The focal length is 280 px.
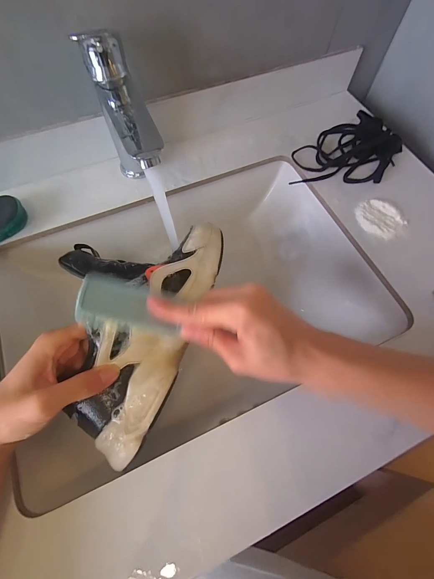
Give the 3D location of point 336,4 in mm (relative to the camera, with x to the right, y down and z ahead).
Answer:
(161, -384, 374)

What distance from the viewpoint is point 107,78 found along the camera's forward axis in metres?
0.29

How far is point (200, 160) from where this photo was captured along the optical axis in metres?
0.42

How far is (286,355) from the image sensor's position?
9.25 inches

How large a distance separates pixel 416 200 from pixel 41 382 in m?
0.51

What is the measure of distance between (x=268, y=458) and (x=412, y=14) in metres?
0.65

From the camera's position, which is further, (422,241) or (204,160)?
(204,160)

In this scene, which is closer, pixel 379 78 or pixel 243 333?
pixel 243 333

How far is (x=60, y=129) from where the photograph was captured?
37.3 cm

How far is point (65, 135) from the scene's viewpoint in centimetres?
37.8

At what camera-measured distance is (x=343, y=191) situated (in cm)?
39.4

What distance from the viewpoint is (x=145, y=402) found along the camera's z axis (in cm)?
26.1

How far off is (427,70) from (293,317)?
50.3 centimetres

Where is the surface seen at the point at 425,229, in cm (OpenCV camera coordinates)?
(27.6, -7.9, 36.7)

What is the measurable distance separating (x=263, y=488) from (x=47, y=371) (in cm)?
22.1

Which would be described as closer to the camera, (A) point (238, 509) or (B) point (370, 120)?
(A) point (238, 509)

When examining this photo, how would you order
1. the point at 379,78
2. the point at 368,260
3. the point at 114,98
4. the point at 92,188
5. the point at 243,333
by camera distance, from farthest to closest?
the point at 379,78 → the point at 92,188 → the point at 368,260 → the point at 114,98 → the point at 243,333

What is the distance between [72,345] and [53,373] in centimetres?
2.7

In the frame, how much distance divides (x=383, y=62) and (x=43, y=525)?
0.79 meters

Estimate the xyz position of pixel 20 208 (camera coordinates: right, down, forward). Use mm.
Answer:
(-254, -104, 358)

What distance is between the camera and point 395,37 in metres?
0.46

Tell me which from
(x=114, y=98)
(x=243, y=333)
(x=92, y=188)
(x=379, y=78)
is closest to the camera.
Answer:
(x=243, y=333)

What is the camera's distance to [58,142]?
0.38 metres
